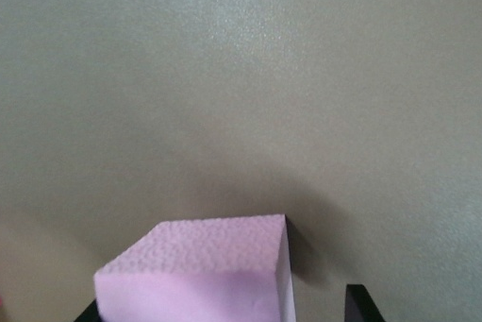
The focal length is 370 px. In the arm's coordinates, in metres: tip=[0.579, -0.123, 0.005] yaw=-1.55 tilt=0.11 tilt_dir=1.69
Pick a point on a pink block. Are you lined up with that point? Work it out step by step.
Pink block: at (196, 301)
Going straight down, the gripper lands at: (238, 302)
Error right in the picture ≈ -0.004 m
Error up in the picture ≈ 0.024 m
Picture right, in the arm's axes = (cos(yaw), sin(yaw)) = (cos(-1.55), sin(-1.55)) = (0.021, -1.000)
Picture up, in the arm's axes = (-sin(yaw), cos(yaw)) = (1.000, 0.021)
Move = error right * picture right + error up * picture up = -0.004 * (0.021, -1.000) + 0.024 * (1.000, 0.021) = (0.024, 0.005) m
New position = tip + move = (0.579, -0.123) + (0.024, 0.005) = (0.603, -0.118) m
Length of the move = sqrt(0.024^2 + 0.005^2) = 0.025 m
Lined up (within 0.02 m)? 0.025 >= 0.02, so no
